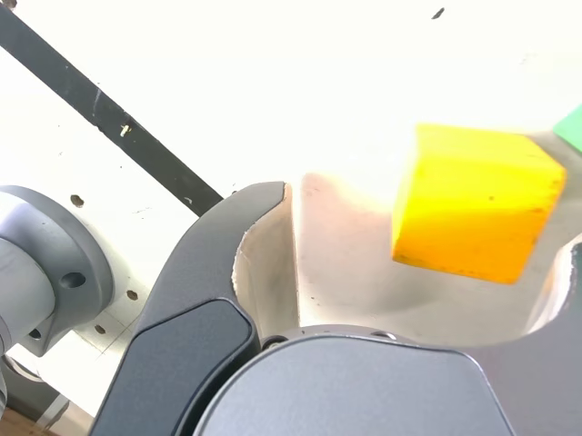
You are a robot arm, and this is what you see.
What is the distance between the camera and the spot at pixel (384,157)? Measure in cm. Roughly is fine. Estimated at 15 cm.
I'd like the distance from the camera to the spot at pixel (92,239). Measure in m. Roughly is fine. Estimated at 0.22 m.
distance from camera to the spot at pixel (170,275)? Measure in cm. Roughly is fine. That's 8 cm.
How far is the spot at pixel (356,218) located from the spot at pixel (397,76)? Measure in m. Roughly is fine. Best guess: 0.06 m.
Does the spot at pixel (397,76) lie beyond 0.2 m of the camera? No
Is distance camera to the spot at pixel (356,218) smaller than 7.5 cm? No
